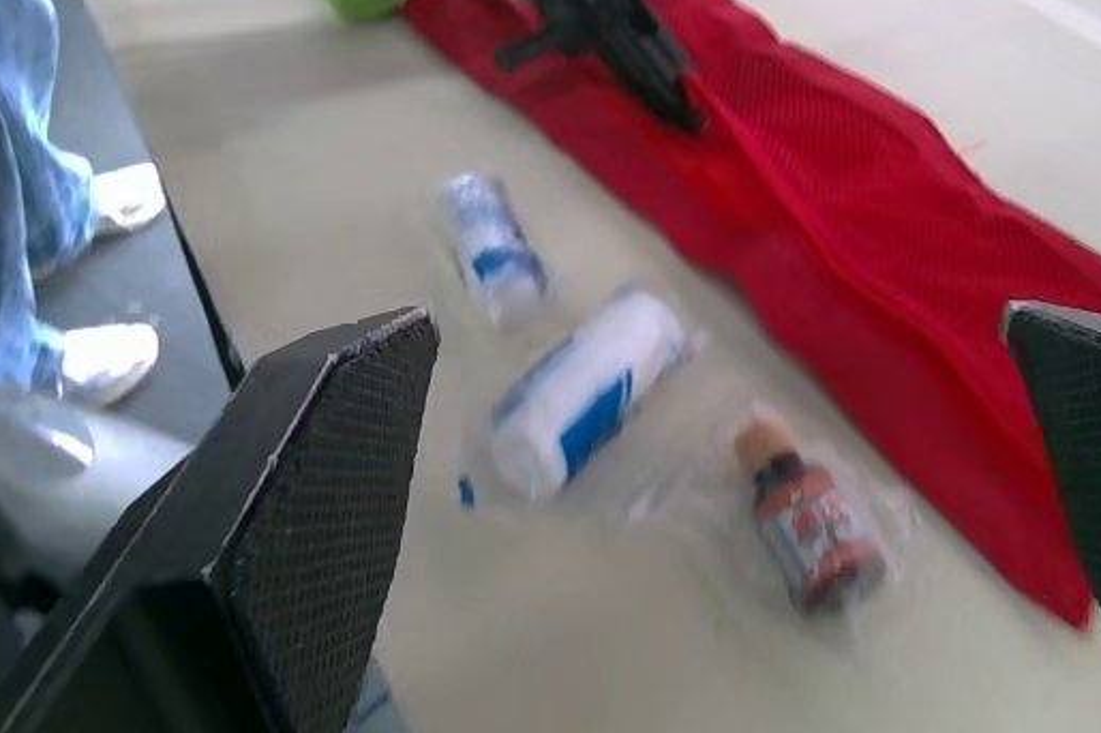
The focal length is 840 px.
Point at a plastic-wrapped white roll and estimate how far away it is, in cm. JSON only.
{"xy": [572, 397], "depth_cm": 27.8}
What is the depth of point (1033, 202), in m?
0.404
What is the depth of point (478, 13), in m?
0.451
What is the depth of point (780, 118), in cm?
41.2
